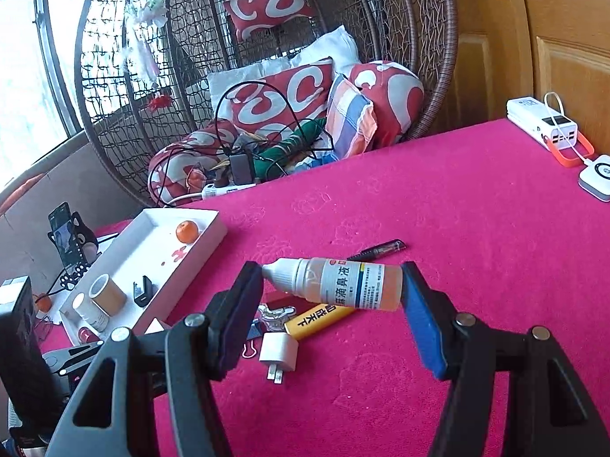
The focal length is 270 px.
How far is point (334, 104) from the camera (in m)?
0.644
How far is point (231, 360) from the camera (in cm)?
7.0
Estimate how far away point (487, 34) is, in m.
0.458
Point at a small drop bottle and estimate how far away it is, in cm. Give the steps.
Position in the image: (333, 281)
Endpoints: (329, 304), (333, 259)
Span in the image = √((333 - 329)² + (304 - 259)²) = 45 px
Real span ≈ 1.9 cm
Distance = focal length × real span / span in the image = 270 × 1.9 / 45 = 11.4 cm
